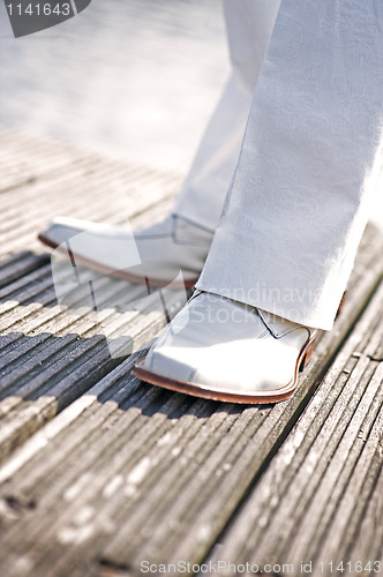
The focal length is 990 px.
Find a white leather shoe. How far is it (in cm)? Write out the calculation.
Location: (227, 353)
Endpoints: (137, 362), (310, 353)
Size in the image = √((310 - 137)² + (362 - 353)²) = 173 px
Physical size ≈ 13.7 cm
Distance = focal length × physical size / size in the image = 990 × 13.7 / 173 = 78.4 cm
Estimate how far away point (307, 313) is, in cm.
79.8
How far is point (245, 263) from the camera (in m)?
0.798
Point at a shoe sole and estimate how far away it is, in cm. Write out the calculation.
Location: (228, 395)
Endpoints: (136, 376), (295, 379)
Size in the image = √((295 - 136)² + (379 - 376)²) = 159 px
Physical size ≈ 12.3 cm
Distance = focal length × physical size / size in the image = 990 × 12.3 / 159 = 76.6 cm
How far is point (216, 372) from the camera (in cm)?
76.7
